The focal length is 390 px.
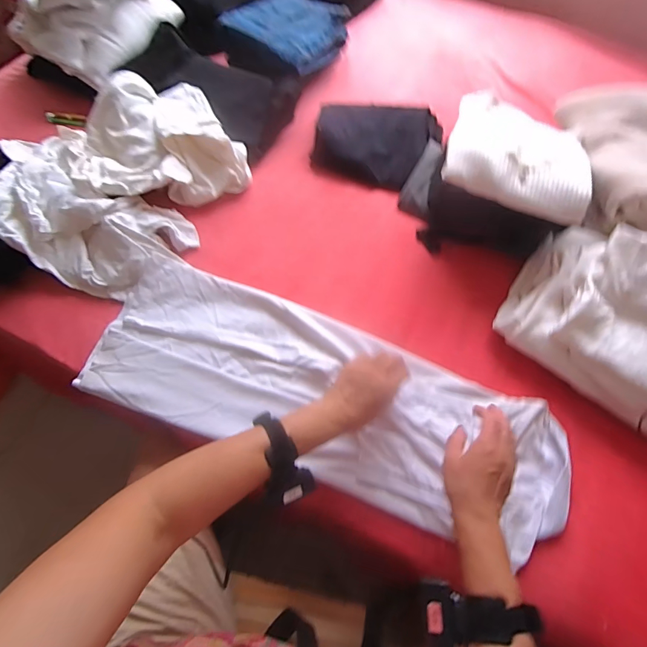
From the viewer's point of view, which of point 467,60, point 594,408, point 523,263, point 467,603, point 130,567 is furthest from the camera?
point 467,60

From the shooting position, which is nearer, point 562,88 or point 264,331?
point 264,331

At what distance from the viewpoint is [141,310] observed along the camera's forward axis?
2.139 feet

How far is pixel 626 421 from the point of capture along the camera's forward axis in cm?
60.2

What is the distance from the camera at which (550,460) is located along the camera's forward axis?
1.888 ft

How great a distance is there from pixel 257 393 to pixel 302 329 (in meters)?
0.124

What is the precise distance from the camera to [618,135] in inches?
27.31

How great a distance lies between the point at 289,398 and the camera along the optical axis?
0.603 m

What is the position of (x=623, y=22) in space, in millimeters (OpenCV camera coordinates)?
(845, -848, 1110)

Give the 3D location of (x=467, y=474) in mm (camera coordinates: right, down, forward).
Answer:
(164, 173, 450)

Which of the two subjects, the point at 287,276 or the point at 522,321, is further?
the point at 287,276

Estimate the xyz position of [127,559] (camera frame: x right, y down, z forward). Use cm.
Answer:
(-14.8, 17.7, 29.6)

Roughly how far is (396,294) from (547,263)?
0.851ft

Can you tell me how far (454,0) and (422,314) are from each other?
39.16 inches

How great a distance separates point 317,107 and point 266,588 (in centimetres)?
93.3

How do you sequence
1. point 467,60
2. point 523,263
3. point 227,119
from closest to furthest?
1. point 523,263
2. point 227,119
3. point 467,60

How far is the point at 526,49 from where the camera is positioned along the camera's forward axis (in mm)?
1017

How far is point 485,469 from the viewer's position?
1.473 ft

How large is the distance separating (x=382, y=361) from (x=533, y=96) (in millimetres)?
847

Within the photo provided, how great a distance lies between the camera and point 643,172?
24.89 inches

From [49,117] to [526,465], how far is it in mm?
1115

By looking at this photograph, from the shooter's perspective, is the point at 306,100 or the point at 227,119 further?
the point at 306,100

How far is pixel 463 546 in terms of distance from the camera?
16.48 inches
